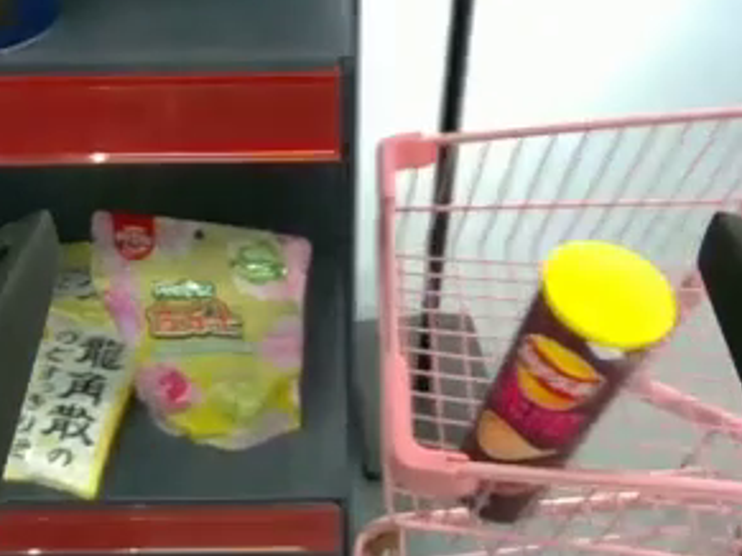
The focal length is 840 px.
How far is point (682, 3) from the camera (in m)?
2.31
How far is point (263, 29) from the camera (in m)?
0.39
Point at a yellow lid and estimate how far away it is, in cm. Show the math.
Location: (610, 297)
Edges: (543, 278), (676, 312)
Size in pixels = sqrt((676 - 543)^2 + (312 - 278)^2) = 137 px
True size ≈ 6.8 cm
Depth = focal length * true size / size in pixels = 840 * 6.8 / 137 = 41.7 cm
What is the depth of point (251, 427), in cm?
70.2
